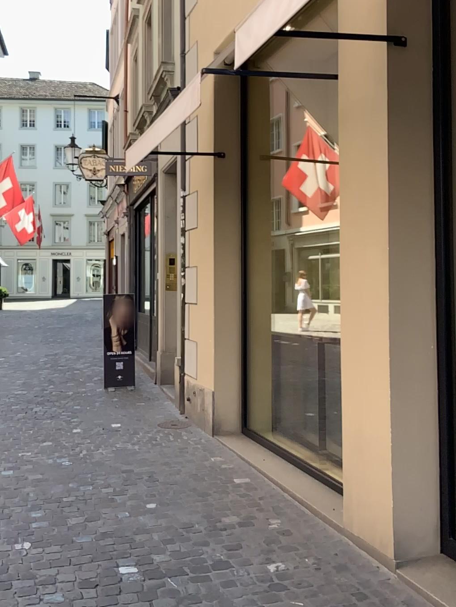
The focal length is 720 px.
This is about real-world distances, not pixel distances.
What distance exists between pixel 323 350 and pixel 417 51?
187 centimetres

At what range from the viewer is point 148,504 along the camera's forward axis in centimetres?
457

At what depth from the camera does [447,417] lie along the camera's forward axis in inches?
143

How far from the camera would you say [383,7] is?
3.55 meters

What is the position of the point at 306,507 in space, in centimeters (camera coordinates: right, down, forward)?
(47, 122, 440)

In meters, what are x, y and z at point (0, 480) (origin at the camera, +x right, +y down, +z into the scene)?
(-1.58, 1.23, 5.10)

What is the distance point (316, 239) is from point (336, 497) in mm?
1524

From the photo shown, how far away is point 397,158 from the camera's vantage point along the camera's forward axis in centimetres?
352

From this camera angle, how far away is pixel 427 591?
10.6 feet

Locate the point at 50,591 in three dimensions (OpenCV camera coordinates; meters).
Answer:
(-0.81, 1.32, 3.41)

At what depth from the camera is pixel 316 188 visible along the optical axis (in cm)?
415

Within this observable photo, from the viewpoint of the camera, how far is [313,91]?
417cm

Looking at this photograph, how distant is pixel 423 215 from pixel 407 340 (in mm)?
621

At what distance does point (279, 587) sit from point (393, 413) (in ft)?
3.18

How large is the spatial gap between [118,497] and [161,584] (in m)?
1.31

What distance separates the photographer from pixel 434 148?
3.58 m

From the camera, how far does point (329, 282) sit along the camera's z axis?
4.15m
